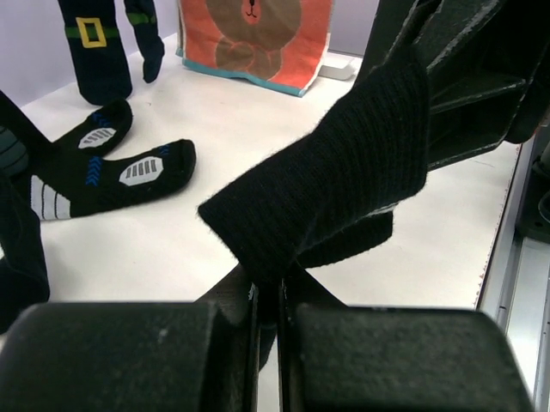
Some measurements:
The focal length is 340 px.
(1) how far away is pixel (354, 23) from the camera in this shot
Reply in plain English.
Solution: In camera coordinates, pixel (354, 23) has a depth of 656 millimetres.
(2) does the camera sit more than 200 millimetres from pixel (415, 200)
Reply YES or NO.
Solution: YES
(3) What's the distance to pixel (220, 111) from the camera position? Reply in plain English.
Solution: Pixel (220, 111) appears at a camera distance of 497 millimetres.
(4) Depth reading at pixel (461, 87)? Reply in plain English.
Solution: The distance from the camera to pixel (461, 87) is 112 millimetres.
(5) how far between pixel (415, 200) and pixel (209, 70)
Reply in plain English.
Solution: The segment joining pixel (415, 200) and pixel (209, 70) has a length of 423 millimetres.
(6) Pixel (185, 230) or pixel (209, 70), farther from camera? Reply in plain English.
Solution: In this photo, of pixel (185, 230) and pixel (209, 70), the more distant one is pixel (209, 70).
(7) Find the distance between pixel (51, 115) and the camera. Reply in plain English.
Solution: The image puts pixel (51, 115) at a depth of 525 millimetres.
